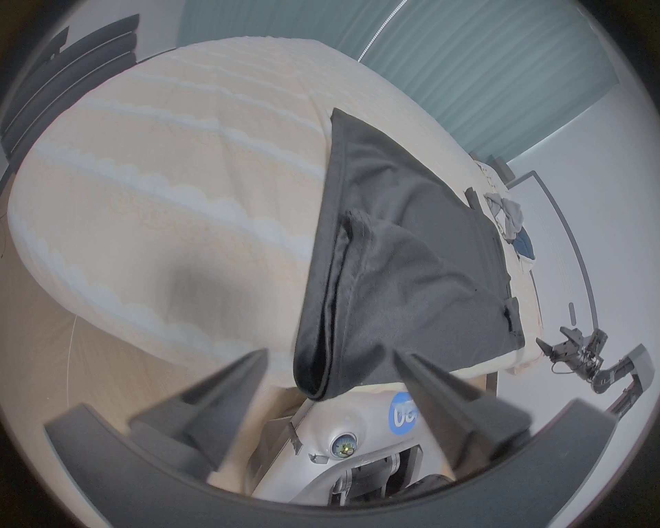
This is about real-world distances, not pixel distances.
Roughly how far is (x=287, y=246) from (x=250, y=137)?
0.11 meters

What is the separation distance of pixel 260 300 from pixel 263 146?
0.13m

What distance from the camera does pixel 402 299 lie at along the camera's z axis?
0.15m

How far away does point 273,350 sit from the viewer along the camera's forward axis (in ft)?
0.31

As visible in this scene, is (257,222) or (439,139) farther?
(439,139)

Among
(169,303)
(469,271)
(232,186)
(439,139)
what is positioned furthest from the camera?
(439,139)

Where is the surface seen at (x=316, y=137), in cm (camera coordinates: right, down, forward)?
(-1.3, -13.7, 16.9)

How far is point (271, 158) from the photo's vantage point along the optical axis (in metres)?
0.13

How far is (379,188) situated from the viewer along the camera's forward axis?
17.7cm

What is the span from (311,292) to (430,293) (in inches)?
5.02

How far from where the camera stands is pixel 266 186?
4.69 inches

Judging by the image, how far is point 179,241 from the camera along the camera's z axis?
0.08 metres

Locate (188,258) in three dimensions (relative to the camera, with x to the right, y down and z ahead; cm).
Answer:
(-7.6, -0.3, 8.2)

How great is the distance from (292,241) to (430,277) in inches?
5.68

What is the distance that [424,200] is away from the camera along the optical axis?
222 mm

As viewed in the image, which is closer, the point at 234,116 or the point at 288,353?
the point at 288,353

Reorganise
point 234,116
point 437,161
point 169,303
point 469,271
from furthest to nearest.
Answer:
point 437,161 > point 469,271 > point 234,116 > point 169,303

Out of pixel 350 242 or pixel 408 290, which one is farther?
pixel 408 290

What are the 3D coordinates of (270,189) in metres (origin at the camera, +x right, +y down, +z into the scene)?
(-0.042, -0.054, 0.120)

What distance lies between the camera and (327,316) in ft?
0.35

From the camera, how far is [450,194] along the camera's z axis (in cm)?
29.8

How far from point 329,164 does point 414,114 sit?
0.72 m

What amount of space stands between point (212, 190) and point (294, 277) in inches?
3.09
